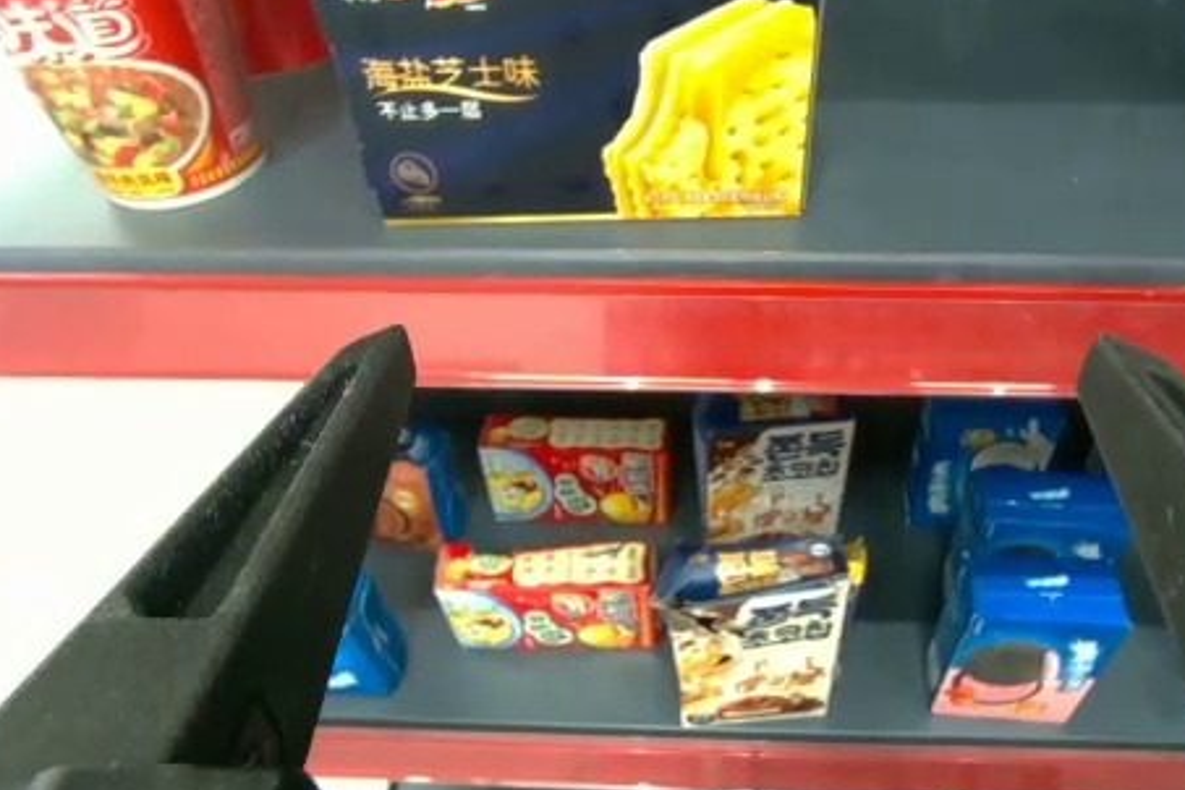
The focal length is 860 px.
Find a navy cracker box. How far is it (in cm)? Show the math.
Location: (579, 61)
Edges: (341, 74), (814, 74)
Size in pixels = 814 - 341 = 473 px
Actual size ≈ 15.7 cm
Distance from the camera = focal length * actual size / size in pixels = 860 * 15.7 / 473 = 28.5 cm
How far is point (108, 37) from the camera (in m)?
0.292
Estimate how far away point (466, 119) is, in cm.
29.4
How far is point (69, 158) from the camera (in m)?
0.374
